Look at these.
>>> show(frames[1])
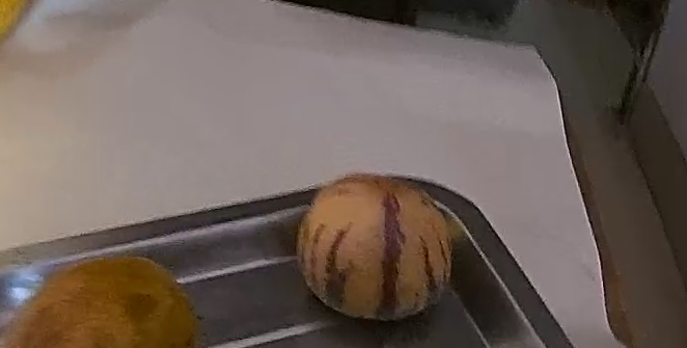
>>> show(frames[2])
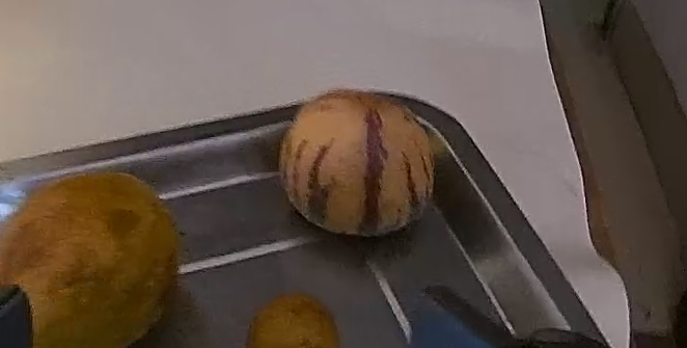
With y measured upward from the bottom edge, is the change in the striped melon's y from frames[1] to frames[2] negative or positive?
positive

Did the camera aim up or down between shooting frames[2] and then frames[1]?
up

